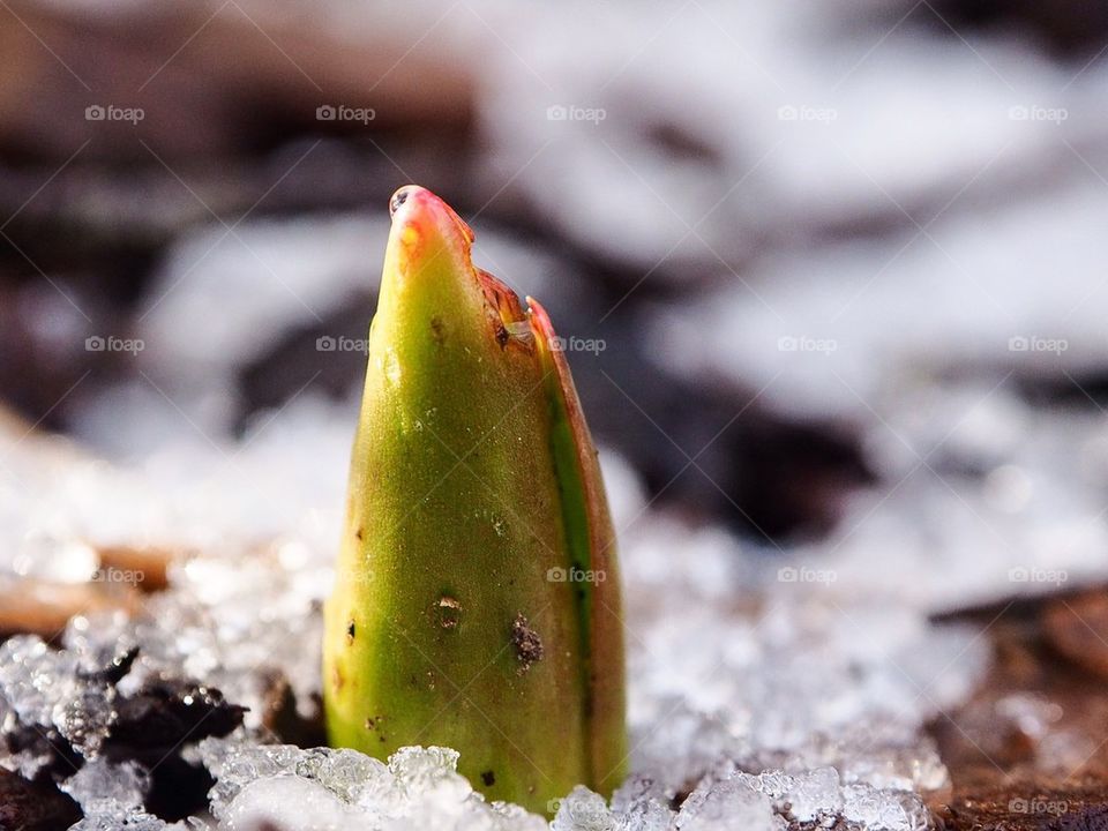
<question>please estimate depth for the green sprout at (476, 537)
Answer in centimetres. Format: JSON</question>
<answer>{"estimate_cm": 7.0}</answer>
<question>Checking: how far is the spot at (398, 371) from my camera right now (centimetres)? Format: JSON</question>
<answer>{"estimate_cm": 6.9}</answer>
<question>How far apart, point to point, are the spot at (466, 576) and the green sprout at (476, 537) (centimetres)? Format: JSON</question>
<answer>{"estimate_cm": 0.2}</answer>
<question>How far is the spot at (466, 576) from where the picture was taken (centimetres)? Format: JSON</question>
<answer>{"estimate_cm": 7.1}</answer>
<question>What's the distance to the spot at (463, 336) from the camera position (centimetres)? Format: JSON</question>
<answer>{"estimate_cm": 6.8}</answer>
